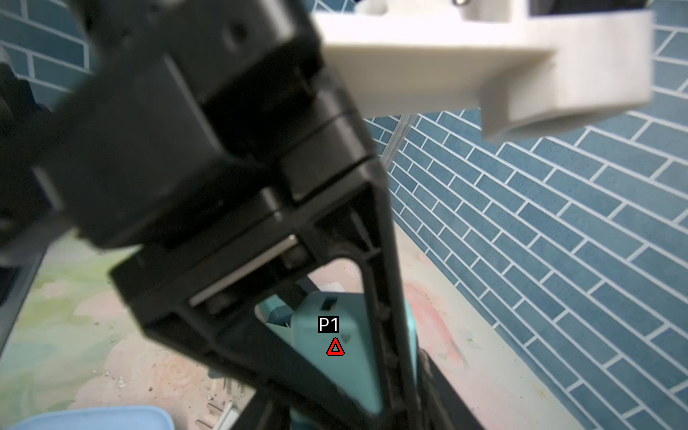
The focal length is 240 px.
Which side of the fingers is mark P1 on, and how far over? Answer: 0.3 centimetres left.
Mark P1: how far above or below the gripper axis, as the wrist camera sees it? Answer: 2.5 centimetres up.
